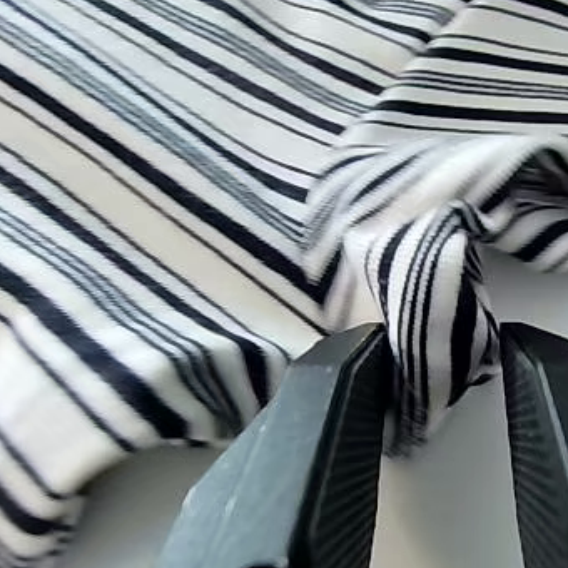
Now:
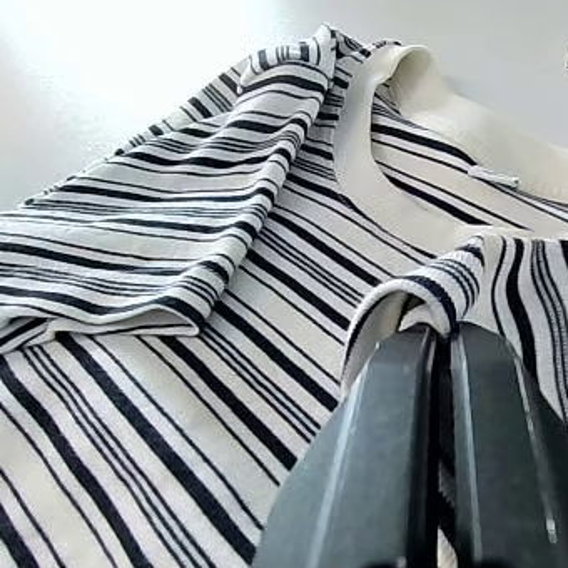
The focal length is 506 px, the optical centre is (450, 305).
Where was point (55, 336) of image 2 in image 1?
out of view
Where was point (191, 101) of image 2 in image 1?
out of view
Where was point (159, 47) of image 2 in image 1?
out of view
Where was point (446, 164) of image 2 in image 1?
out of view
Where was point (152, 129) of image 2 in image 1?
out of view
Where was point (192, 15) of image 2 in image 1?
out of view
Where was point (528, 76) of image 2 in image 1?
out of view
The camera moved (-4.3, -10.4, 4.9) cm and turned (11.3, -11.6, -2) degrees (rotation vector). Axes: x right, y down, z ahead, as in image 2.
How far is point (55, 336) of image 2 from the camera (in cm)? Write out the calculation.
Same point in image 1: out of view, so can't triangulate
Depth ≈ 15.8 cm
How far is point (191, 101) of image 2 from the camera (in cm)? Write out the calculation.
Same point in image 1: out of view, so can't triangulate
Depth ≈ 21.6 cm
